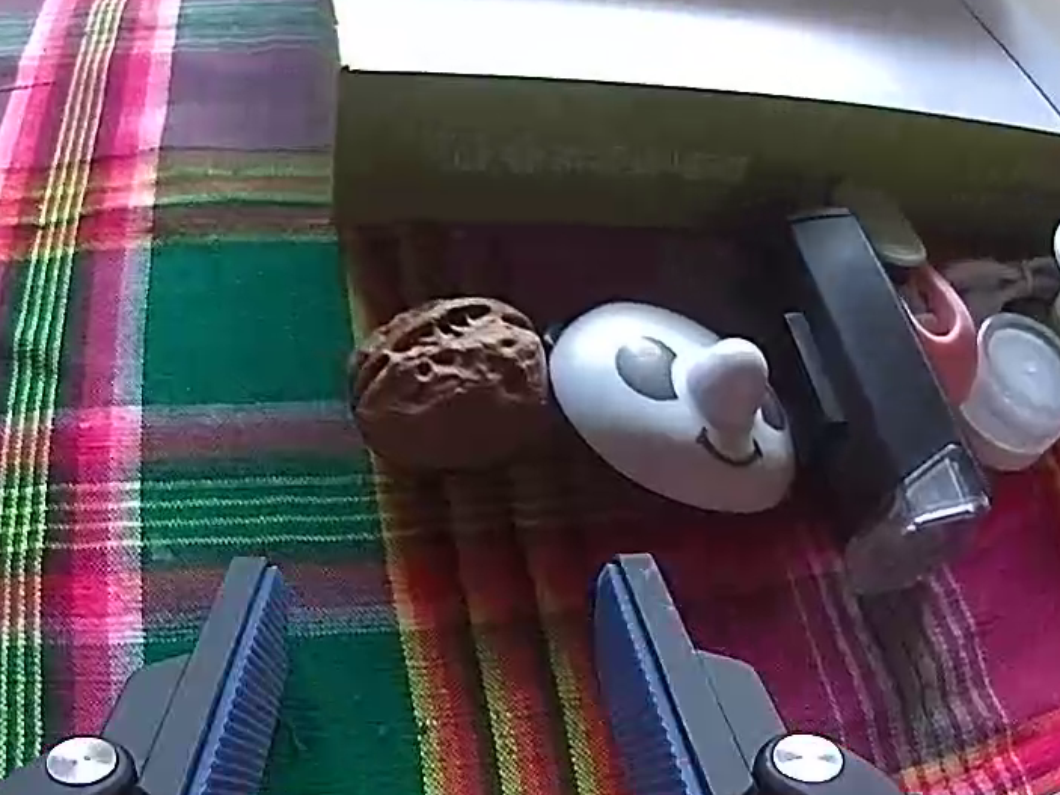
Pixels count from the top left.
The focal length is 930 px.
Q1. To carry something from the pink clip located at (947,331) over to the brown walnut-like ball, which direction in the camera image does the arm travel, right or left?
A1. Left

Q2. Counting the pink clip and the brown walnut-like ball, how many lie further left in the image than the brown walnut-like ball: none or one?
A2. None

